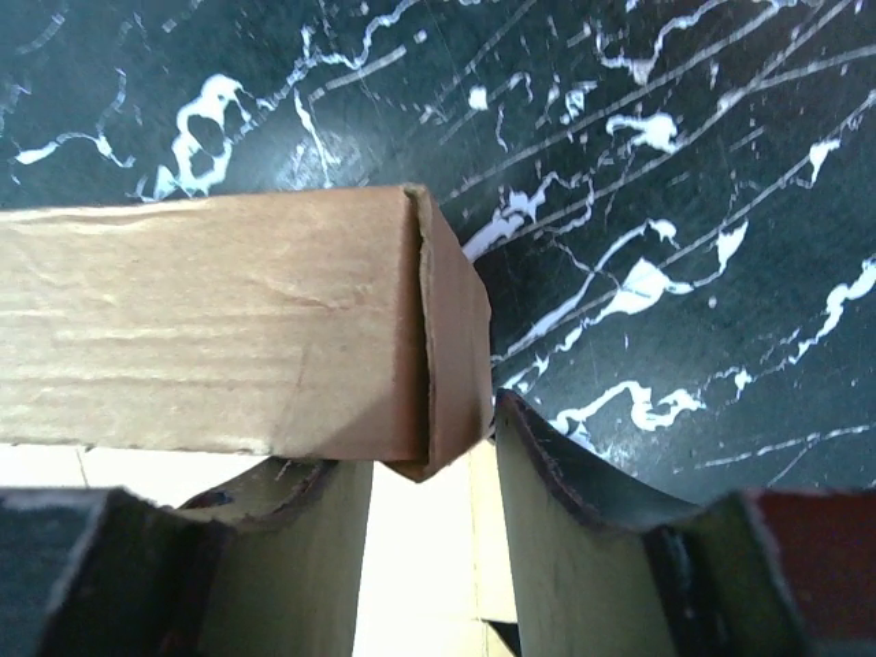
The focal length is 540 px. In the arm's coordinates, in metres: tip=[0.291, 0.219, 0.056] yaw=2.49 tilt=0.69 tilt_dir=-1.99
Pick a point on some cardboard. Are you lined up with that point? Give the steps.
Cardboard: pixel (296, 325)
Where the gripper would land if it went straight down: (462, 363)
Gap right in the image ≈ -0.014 m
Gap up in the image ≈ 0.032 m
Image right, in the arm's axes = (cos(yaw), sin(yaw)) = (cos(2.49), sin(2.49)) = (-0.795, 0.606)
Image up, in the arm's axes = (-sin(yaw), cos(yaw)) = (-0.606, -0.795)
Move = gap right × image right + gap up × image up = -0.014 × (-0.795, 0.606) + 0.032 × (-0.606, -0.795) = (-0.008, -0.034) m
Goal = tip + move = (0.291, 0.219) + (-0.008, -0.034) = (0.283, 0.185) m
Distance to move = √((-0.008)² + (-0.034)²) = 0.035 m
Lined up (within 0.02 m)? 0.035 ≥ 0.02, so no
